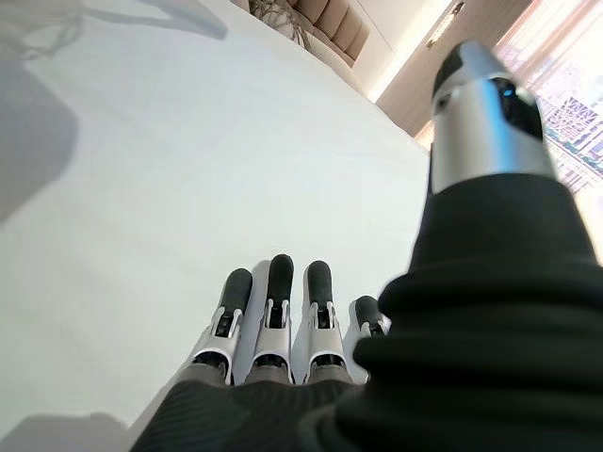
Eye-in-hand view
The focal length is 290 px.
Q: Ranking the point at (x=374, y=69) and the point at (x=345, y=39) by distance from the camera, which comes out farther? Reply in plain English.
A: The point at (x=374, y=69) is the farther one.
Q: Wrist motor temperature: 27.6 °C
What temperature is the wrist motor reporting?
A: The wrist motor is reporting 27.6 °C.
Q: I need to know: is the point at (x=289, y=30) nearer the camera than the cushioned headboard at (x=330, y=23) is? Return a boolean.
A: True
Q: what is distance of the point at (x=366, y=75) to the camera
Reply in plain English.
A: Looks like 2.35 metres.
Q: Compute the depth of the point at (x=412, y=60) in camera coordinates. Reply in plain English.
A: 2.41 metres from the camera.
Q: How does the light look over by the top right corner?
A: Very bright and washed out
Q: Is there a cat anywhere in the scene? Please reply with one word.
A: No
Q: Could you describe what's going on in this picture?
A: A robotic hand with silver and black fingers is held over a broad, mostly bare white surface. Its thumb looms large on the right, close to the camera. Behind it are a beige padded panel, a brownish panel and a bright window area.
